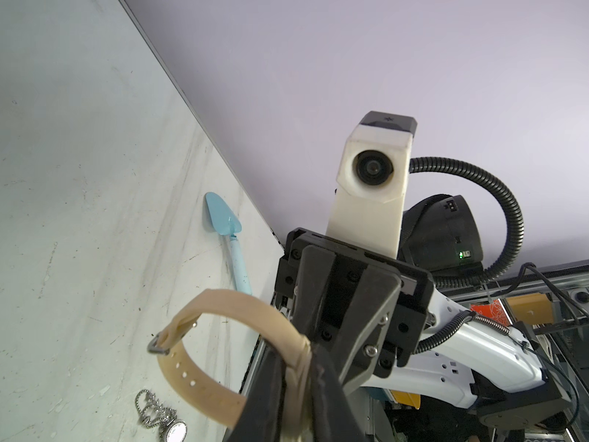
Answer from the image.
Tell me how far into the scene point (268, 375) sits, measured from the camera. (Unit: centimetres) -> Maybe 7.7 centimetres.
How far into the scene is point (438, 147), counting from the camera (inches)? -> Point (438, 147) sits about 19.9 inches away.
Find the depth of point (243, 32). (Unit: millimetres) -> Roughly 475 millimetres from the viewpoint.
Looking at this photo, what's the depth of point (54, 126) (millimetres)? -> The camera is 297 millimetres from point (54, 126).
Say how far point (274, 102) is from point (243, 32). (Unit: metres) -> About 0.128 metres apart.
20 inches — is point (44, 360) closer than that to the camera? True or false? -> True
